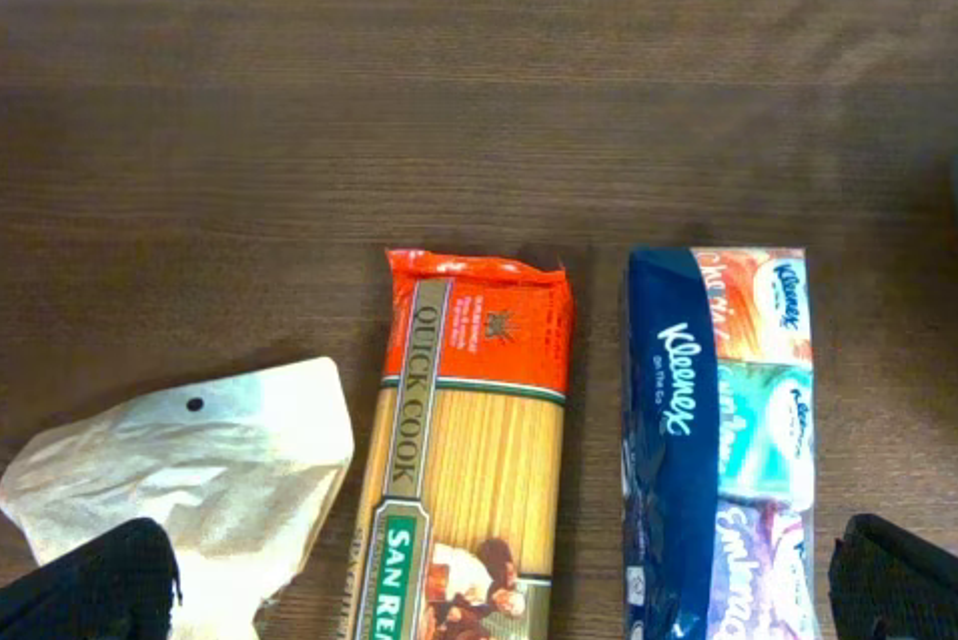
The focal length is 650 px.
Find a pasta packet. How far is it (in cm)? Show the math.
Location: (455, 520)
Edge pixels: (367, 465), (556, 485)
Apparent size = sqrt((556 - 367)^2 + (485 - 465)^2) = 190 px
True size: about 8.2 cm
Depth = focal length * true size / apparent size = 650 * 8.2 / 190 = 28.1 cm
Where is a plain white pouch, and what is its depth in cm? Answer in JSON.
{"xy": [215, 456], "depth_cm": 28.9}
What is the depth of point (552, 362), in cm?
29.1
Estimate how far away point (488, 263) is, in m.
0.31
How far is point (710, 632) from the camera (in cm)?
21.3
